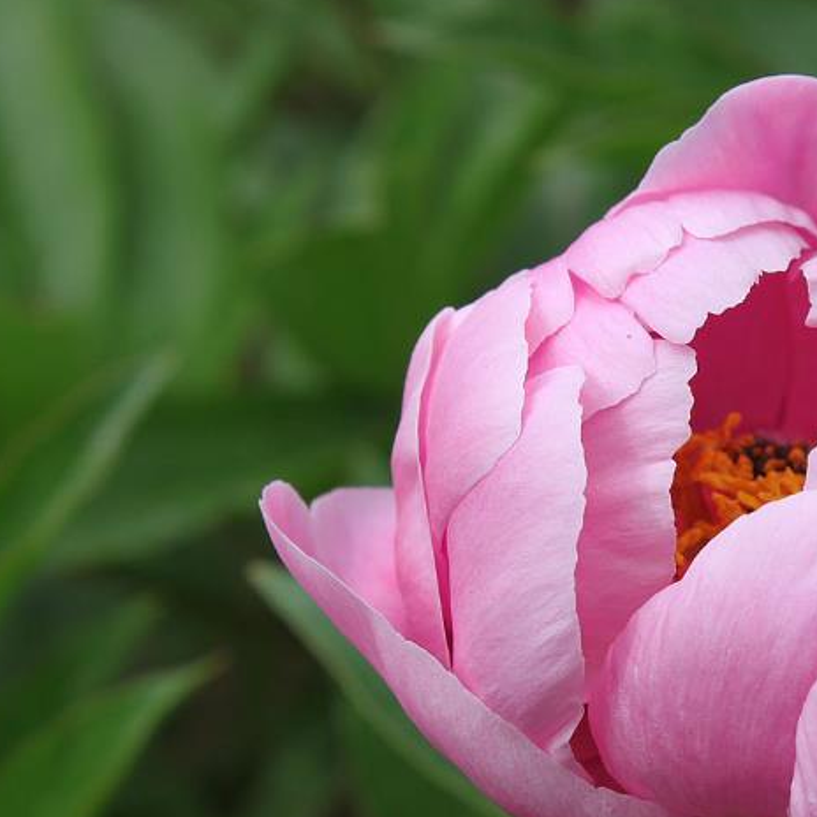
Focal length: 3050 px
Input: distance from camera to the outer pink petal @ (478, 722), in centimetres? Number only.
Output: 26.6
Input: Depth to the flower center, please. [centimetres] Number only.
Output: 30.2
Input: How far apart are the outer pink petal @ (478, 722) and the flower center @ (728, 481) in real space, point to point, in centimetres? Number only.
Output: 4.7
